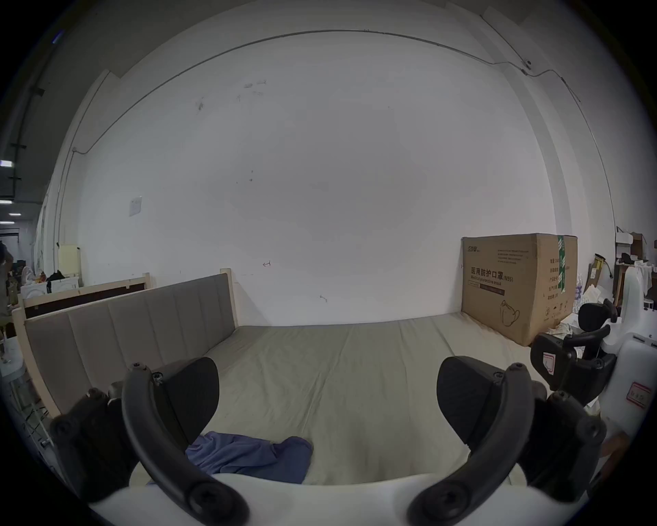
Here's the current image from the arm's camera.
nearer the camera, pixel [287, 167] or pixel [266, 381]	pixel [266, 381]
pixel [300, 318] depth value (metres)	1.162
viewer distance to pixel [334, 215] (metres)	1.103
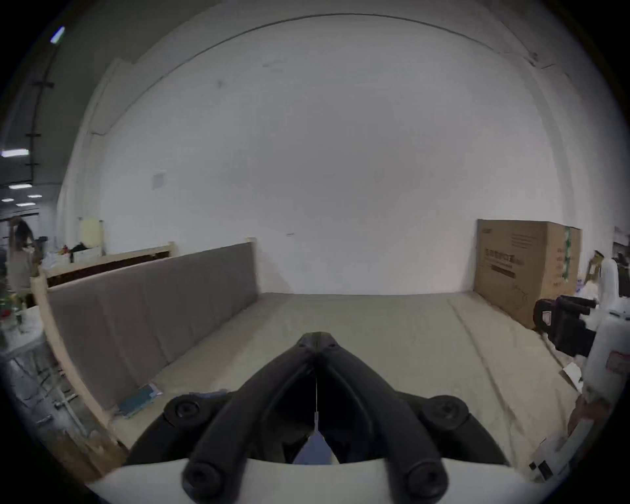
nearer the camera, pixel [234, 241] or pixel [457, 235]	pixel [457, 235]
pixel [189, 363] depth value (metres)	0.482
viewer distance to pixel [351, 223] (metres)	1.093
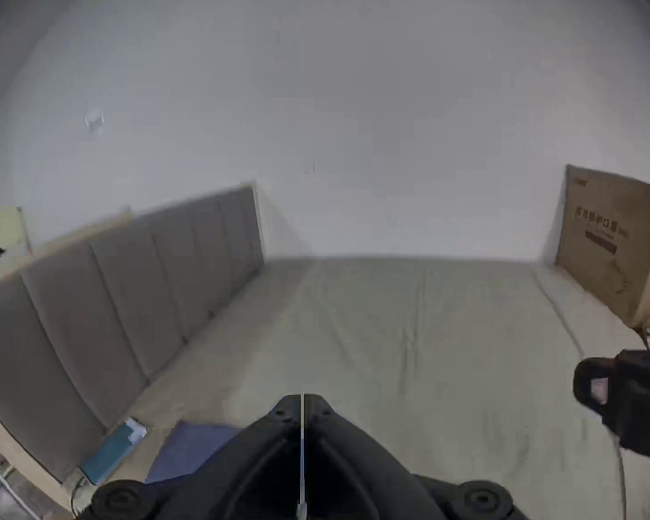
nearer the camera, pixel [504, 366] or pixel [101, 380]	pixel [101, 380]
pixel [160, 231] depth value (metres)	0.571
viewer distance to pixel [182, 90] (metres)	0.979
